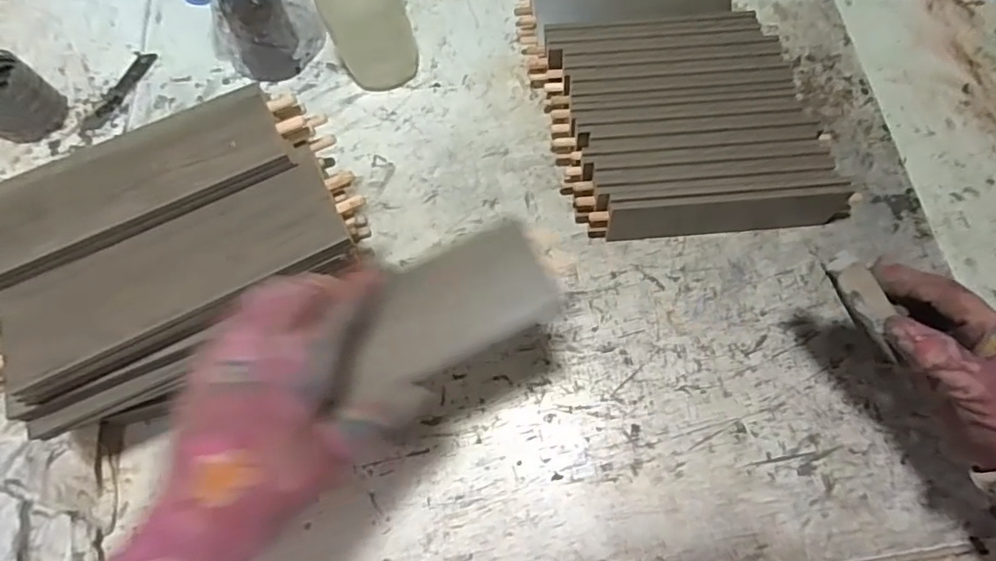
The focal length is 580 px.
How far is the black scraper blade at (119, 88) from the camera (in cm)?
58.5
